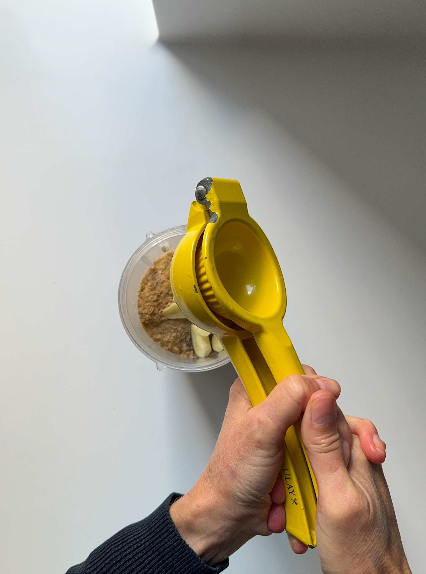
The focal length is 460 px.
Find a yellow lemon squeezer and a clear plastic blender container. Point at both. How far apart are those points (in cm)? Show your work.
Yellow lemon squeezer: pixel (244, 318), depth: about 22.8 cm
Clear plastic blender container: pixel (131, 305), depth: about 34.1 cm
Offset in the image plane: about 7.6 cm
Depth offset = 34.1 - 22.8 = 11.3 cm
Total distance = sqrt(offset in the image plane^2 + depth offset^2) = sqrt(7.6^2 + 11.3^2) = 13.6 cm
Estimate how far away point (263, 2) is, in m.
0.367
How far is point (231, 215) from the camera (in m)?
0.243
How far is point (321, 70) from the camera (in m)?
0.408
